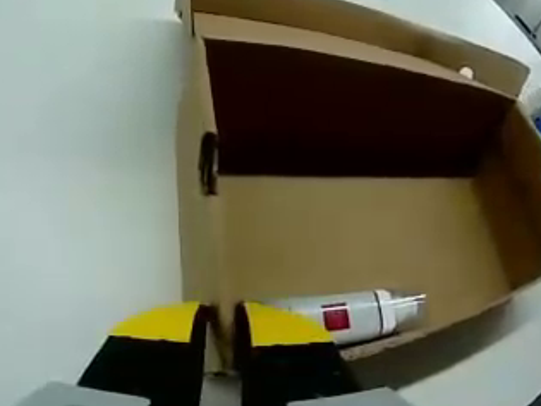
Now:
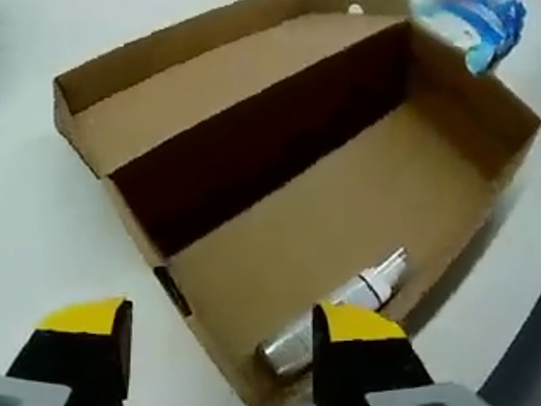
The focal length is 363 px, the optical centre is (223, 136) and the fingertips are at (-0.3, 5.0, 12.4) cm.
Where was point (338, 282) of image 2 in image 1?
[354, 288]
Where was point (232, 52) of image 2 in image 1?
[347, 42]
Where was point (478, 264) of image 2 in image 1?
[475, 356]
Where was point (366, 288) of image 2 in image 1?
[376, 310]
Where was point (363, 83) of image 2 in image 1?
[450, 131]
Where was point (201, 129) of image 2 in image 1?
[308, 60]
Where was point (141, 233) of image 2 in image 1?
[209, 99]
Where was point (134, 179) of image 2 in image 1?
[224, 63]
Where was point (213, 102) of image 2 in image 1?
[326, 50]
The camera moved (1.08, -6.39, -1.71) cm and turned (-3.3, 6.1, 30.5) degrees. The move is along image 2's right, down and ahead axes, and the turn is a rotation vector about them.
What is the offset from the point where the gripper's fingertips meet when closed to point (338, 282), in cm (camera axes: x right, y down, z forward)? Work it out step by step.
Same point in image 1: (354, 288)
Lens distortion: too large to triangulate
Estimated depth ≈ 23.5 cm
Right of the camera ≈ 8.3 cm
Down from the camera ≈ 10.4 cm
Offset = (right, down, depth) - fingertips = (8.3, 10.4, 23.5) - (-0.3, 5.0, 12.4) = (8.6, 5.4, 11.1) cm
Between the fingers? no
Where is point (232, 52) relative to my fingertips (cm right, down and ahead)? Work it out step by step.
Same point in image 1: (347, 42)
Lens distortion: too large to triangulate
Estimated depth ≈ 33.8 cm
Right of the camera = (x - centre x) * depth / focal length = (232 - 223) * 33.8 / 363 = 0.8 cm
Down from the camera = (y - centre y) * depth / focal length = (52 - 136) * 33.8 / 363 = -7.8 cm
Offset = (right, down, depth) - fingertips = (0.8, -7.8, 33.8) - (-0.3, 5.0, 12.4) = (1.1, -12.8, 21.4) cm
Between the fingers? no
